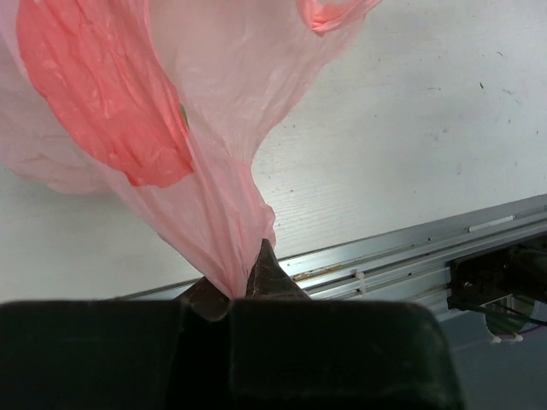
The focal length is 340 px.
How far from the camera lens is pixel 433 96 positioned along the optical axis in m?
0.38

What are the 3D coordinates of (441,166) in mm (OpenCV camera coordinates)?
(209, -50, 399)

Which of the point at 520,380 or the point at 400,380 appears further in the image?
the point at 520,380

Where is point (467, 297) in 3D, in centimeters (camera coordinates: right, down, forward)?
(26.3, 11.7, 43.6)

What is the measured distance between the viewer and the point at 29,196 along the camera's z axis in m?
0.29

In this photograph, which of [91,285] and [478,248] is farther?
[478,248]

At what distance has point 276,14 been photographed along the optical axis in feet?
1.04

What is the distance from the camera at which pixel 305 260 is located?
370 millimetres

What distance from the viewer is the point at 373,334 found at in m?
0.03

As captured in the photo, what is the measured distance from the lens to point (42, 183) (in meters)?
0.29

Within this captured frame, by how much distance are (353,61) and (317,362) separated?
1.218 ft

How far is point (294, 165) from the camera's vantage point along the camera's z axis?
348mm

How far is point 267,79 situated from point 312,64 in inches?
1.98

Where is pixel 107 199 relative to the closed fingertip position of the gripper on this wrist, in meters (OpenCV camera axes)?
(-0.140, -0.025, 0.154)

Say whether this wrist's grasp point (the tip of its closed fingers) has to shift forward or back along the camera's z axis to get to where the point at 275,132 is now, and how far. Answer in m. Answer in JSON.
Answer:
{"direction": "forward", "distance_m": 0.189}

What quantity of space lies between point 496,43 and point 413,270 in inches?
11.42

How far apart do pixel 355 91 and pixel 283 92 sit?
8.2 cm

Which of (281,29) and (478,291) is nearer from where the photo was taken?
(281,29)

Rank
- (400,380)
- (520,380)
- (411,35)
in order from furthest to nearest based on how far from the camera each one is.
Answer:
(520,380)
(411,35)
(400,380)

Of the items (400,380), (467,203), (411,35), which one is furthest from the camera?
(467,203)

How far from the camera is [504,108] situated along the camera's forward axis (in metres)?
0.41

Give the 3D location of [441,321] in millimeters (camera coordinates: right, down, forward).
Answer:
(230, 149, 438)

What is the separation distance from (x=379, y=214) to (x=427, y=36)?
0.677ft

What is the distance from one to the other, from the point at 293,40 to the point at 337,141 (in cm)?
11.0

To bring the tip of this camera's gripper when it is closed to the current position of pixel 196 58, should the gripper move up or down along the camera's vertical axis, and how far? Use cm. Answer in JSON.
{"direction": "up", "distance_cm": 15.4}

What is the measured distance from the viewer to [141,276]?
12.68 inches

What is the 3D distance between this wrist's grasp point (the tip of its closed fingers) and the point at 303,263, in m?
0.23
